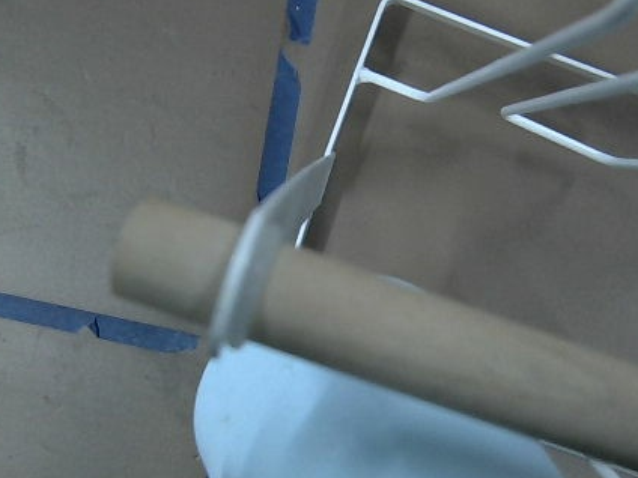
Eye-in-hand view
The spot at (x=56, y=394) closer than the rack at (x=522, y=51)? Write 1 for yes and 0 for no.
0
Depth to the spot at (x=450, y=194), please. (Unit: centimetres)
25.1 cm
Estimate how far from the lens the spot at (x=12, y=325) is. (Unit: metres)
0.278 m
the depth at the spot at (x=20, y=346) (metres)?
0.279 m
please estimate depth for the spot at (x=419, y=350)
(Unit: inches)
3.2 in
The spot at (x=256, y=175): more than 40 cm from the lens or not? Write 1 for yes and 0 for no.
0
